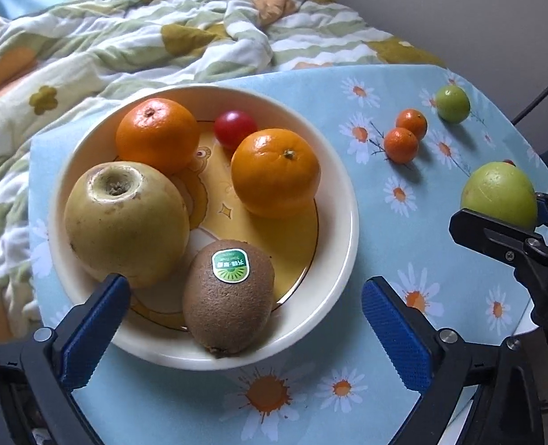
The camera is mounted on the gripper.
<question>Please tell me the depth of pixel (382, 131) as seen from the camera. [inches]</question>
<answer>10.8in</answer>
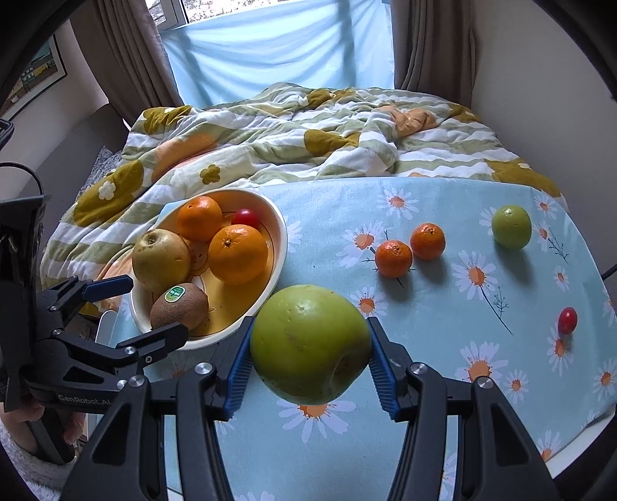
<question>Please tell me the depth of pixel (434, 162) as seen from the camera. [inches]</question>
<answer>22.4in</answer>
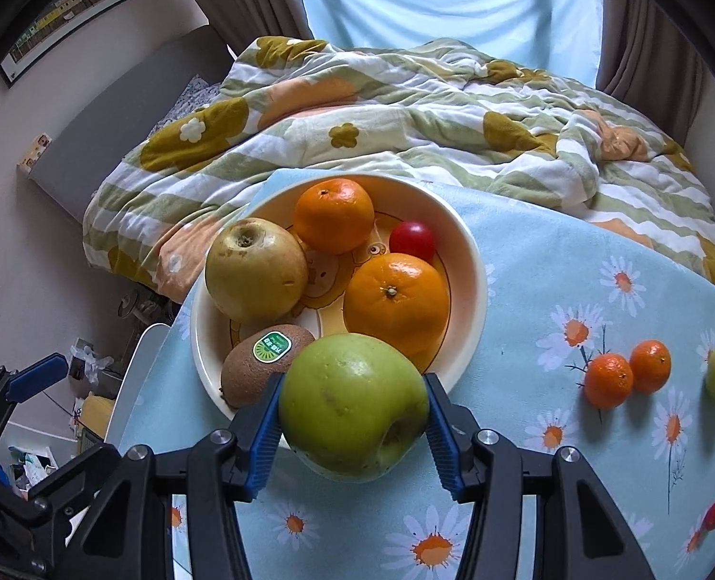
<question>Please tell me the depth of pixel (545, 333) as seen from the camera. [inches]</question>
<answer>6.6in</answer>
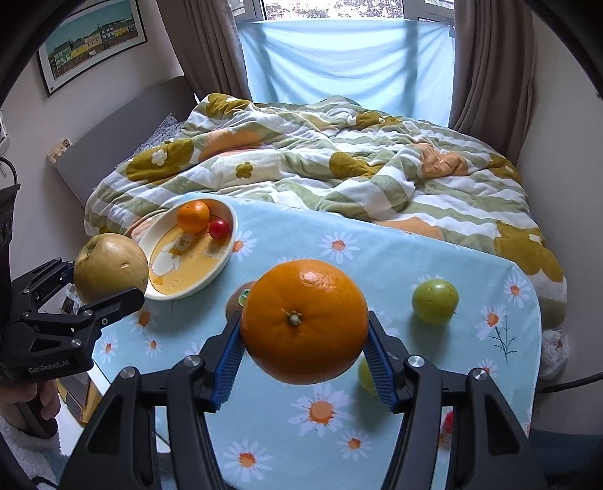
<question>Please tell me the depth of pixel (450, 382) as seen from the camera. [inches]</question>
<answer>2.5in</answer>
